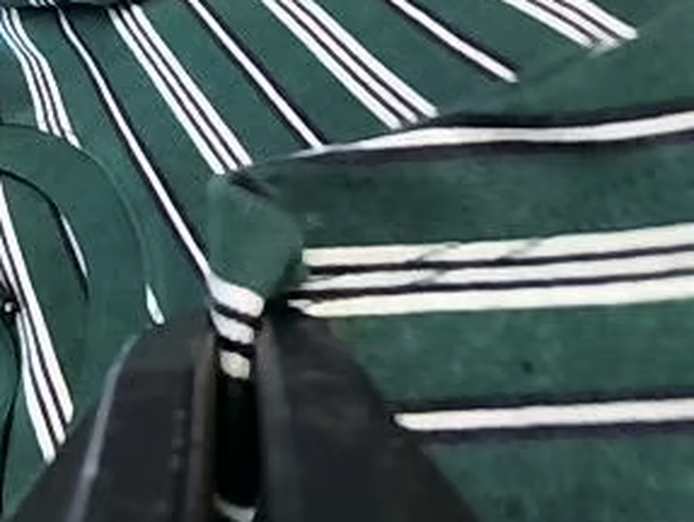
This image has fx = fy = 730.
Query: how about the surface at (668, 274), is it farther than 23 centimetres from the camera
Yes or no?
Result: no
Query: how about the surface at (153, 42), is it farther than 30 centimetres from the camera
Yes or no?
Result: no
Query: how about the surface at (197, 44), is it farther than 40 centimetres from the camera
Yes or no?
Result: no
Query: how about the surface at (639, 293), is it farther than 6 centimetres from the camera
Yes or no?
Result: yes
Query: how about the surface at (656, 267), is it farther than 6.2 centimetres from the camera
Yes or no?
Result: yes
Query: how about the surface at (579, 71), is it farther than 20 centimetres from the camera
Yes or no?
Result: no
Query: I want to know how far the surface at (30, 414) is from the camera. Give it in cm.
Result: It's roughly 15.3 centimetres from the lens.
